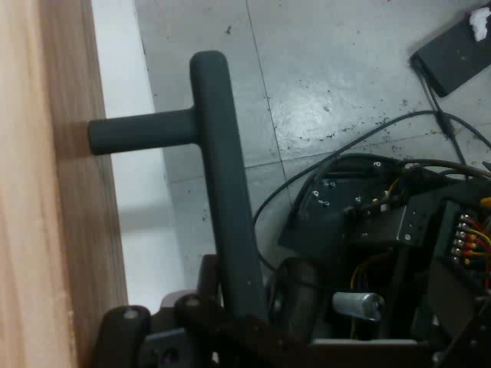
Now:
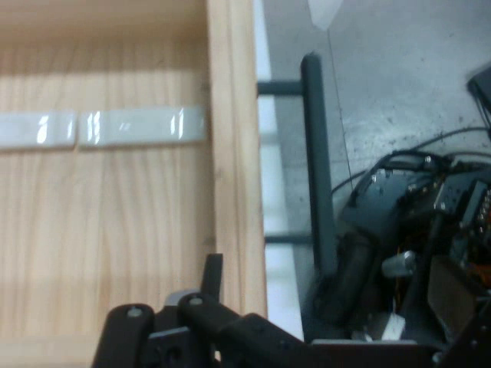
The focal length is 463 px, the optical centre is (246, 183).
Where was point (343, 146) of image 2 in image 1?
[274, 144]
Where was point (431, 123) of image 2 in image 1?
[372, 109]
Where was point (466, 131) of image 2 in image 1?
[412, 116]
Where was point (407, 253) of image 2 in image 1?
[366, 297]
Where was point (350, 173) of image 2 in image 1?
[286, 177]
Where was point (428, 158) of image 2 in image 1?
[377, 162]
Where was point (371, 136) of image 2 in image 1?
[306, 129]
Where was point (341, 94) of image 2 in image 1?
[267, 80]
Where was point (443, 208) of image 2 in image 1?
[408, 239]
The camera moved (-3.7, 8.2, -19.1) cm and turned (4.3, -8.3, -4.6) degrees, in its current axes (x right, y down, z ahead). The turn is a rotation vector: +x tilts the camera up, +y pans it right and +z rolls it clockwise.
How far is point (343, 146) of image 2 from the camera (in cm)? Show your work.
In image 1: (274, 144)
Lens distortion: small
Without the rotation = (274, 144) rotated by (-4.3, 8.3, 4.6) degrees = (344, 184)
Parallax in y = 184 - 146 = 38 px
Pixels from centre = 184 - 183 = 1 px
Depth = (focal length * move down - pixels from centre * move ahead) / parallax = (463 * 8.2 - 1 * (-19.1)) / 38 = (3796.6 - (-19.1)) / 38 = 3815.7 / 38 = 100.4 cm
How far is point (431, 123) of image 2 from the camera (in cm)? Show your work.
In image 1: (372, 109)
Lens distortion: small
Without the rotation = (372, 109) rotated by (-4.3, 8.3, 4.6) degrees = (451, 155)
Parallax in y = 155 - 123 = 32 px
Pixels from centre = 155 - 183 = -28 px
Depth = (focal length * move down - pixels from centre * move ahead) / parallax = (463 * 8.2 - (-28) * (-19.1)) / 32 = (3796.6 - 534.8) / 32 = 3261.8 / 32 = 101.9 cm
